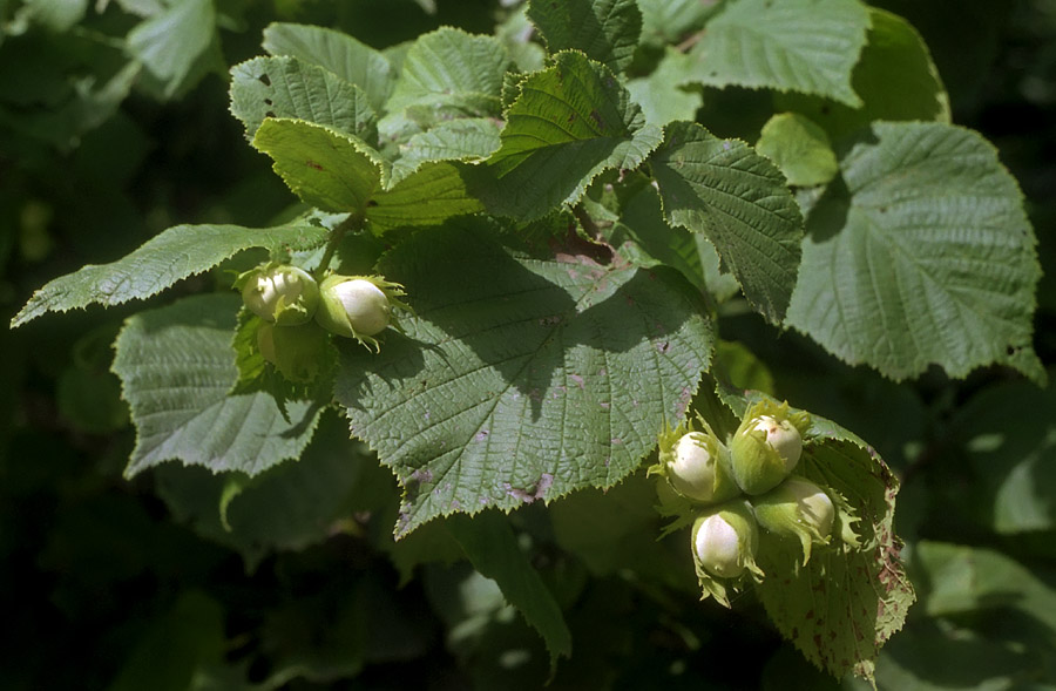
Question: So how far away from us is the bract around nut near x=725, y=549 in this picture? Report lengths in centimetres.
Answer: 32

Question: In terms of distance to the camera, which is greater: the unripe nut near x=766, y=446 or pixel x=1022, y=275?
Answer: pixel x=1022, y=275

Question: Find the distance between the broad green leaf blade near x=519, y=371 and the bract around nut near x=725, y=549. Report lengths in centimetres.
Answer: 6

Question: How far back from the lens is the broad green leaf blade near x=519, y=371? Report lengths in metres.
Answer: 0.34

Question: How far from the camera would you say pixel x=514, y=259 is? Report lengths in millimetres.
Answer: 360

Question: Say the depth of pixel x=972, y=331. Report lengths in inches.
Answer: 17

